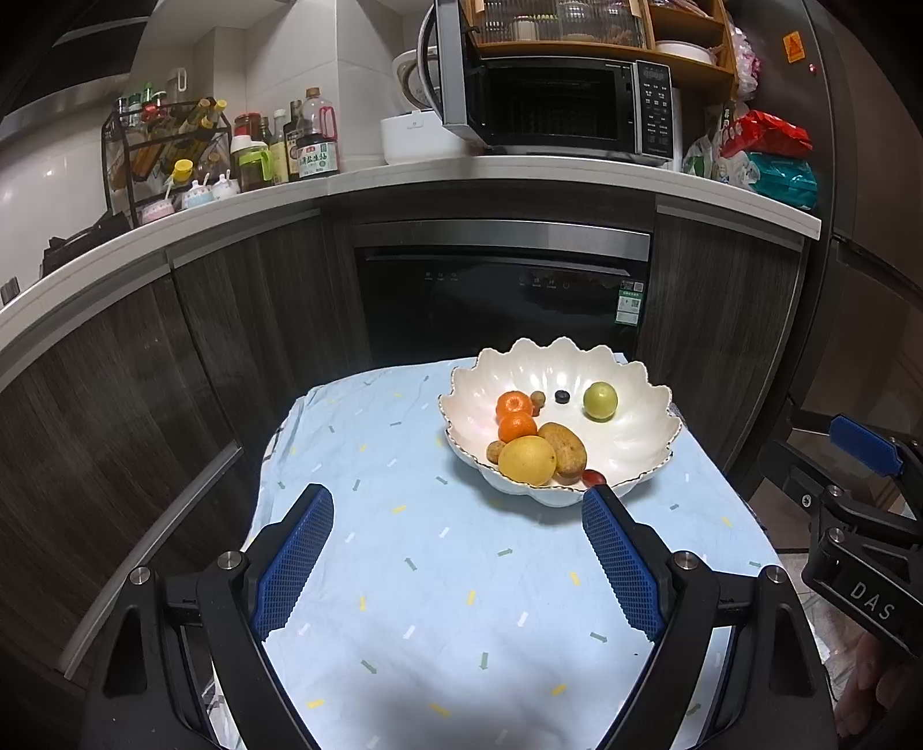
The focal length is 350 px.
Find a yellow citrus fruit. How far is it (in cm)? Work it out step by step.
Position in the image: (526, 460)
Edge pixels: (500, 452), (556, 466)
Span in pixels = √((556 − 500)² + (466 − 452)²) = 58 px
Physical span ≈ 5.8 cm
Depth = focal length × physical span ÷ span in pixels = 350 × 5.8 ÷ 58 = 35.0 cm
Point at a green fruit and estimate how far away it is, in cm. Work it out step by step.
Position in the image: (600, 398)
Edge pixels: (600, 381), (600, 422)
Span in pixels = 422 − 381 = 41 px
Physical span ≈ 5.3 cm
Depth = focal length × physical span ÷ span in pixels = 350 × 5.3 ÷ 41 = 45.2 cm
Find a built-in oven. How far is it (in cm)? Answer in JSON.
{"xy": [502, 288], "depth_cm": 64.7}
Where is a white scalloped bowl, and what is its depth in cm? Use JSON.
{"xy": [634, 444], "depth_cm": 39.2}
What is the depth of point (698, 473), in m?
0.348
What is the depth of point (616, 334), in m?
0.616
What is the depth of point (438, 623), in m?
0.253
